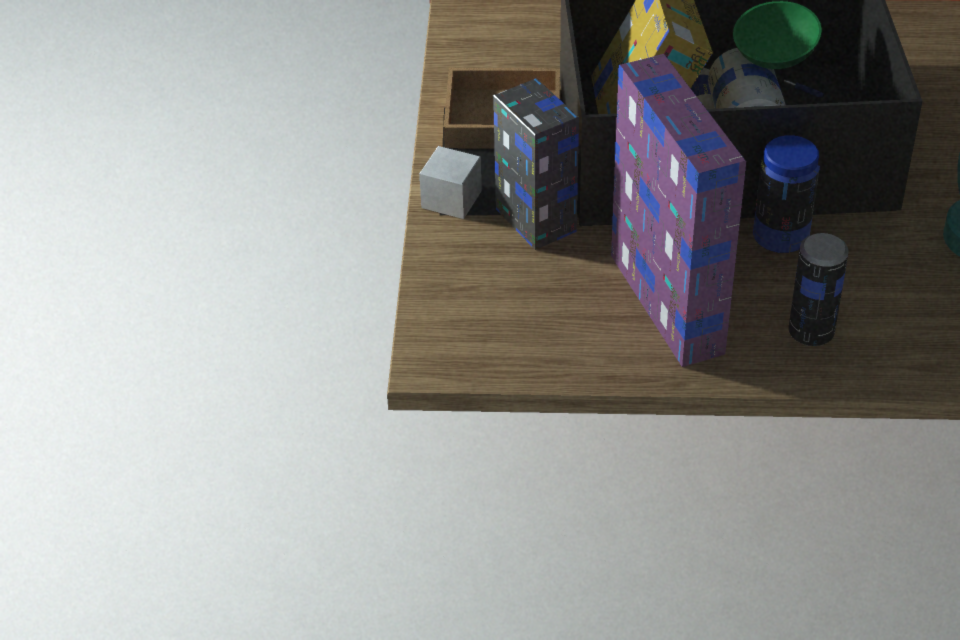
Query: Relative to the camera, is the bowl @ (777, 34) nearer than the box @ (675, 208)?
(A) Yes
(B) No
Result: B
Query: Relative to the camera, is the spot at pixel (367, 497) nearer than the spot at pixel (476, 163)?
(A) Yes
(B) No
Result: B
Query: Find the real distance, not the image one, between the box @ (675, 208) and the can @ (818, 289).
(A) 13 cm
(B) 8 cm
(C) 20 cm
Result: C
